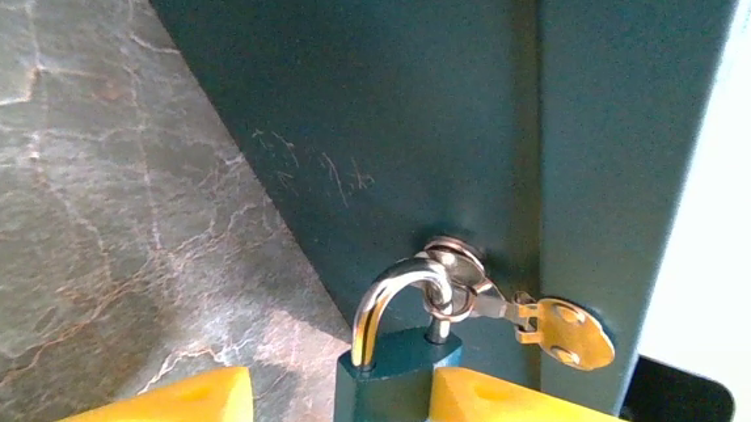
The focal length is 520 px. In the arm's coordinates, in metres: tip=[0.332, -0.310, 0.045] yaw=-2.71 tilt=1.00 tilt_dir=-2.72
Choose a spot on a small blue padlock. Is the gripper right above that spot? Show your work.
Small blue padlock: pixel (383, 416)
Spot straight below the gripper: (340, 391)
Gap right in the picture ≈ -0.002 m
Gap up in the picture ≈ 0.001 m
Picture right, in the arm's axes = (cos(yaw), sin(yaw)) = (cos(-2.71), sin(-2.71)) = (-0.908, -0.418)
Picture up, in the arm's axes = (-sin(yaw), cos(yaw)) = (0.418, -0.908)
Move = gap right × picture right + gap up × picture up = -0.002 × (-0.908, -0.418) + 0.001 × (0.418, -0.908) = (0.002, 0.000) m
Target = tip + move = (0.332, -0.310) + (0.002, 0.000) = (0.334, -0.310) m
Length of the move = √(0.002² + 0.000²) = 0.002 m
Lined up (within 0.02 m)? 0.002 < 0.02, so yes
